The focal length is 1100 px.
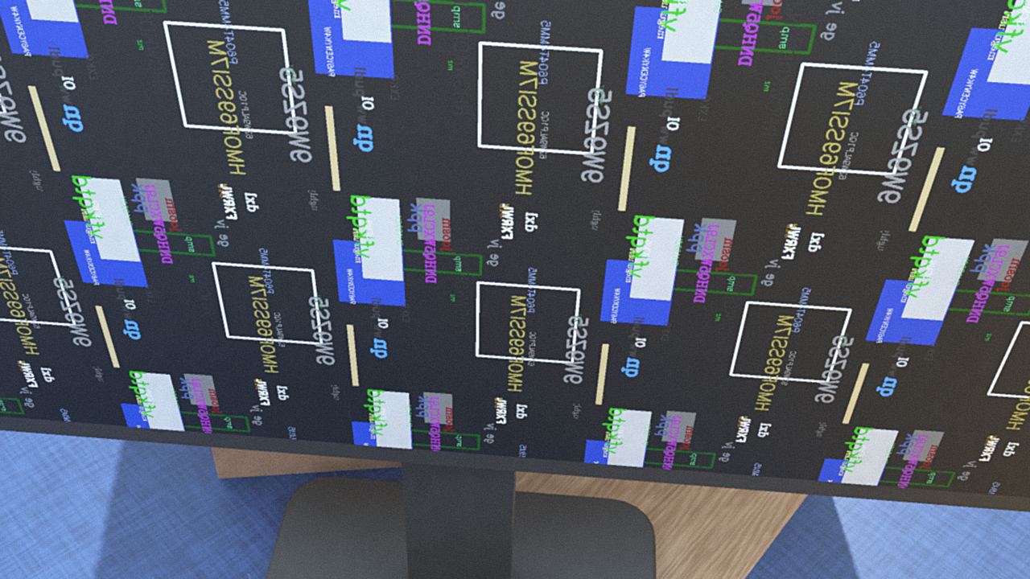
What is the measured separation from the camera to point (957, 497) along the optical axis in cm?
50.5

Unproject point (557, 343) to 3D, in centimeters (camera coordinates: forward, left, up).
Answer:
(45.9, -1.8, -2.3)

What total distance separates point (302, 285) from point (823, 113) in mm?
212

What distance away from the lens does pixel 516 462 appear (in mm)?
513

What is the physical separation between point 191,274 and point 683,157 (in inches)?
8.01

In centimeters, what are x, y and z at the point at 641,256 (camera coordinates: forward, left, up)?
(42.4, -4.9, 1.3)

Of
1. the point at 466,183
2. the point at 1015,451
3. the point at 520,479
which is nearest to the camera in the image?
the point at 466,183

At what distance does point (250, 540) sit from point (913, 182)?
1.422ft

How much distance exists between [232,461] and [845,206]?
0.42 metres

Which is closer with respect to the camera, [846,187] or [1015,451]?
[846,187]

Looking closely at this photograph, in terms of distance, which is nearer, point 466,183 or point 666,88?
point 666,88

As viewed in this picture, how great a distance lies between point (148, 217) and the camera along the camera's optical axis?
0.43 m

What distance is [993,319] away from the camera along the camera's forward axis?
0.43 m

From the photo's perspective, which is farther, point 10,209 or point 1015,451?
point 1015,451

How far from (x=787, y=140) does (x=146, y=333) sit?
0.28 m

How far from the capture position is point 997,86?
0.36m

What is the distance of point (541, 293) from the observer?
0.44 m

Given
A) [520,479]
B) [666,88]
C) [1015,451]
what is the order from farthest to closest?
[520,479] → [1015,451] → [666,88]

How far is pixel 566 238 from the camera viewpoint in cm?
42.1

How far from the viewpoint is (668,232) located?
16.35 inches

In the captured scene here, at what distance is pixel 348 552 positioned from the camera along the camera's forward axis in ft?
2.07

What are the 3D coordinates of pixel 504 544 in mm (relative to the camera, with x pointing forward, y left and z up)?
(573, 6, -133)

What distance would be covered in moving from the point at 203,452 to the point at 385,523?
134 millimetres
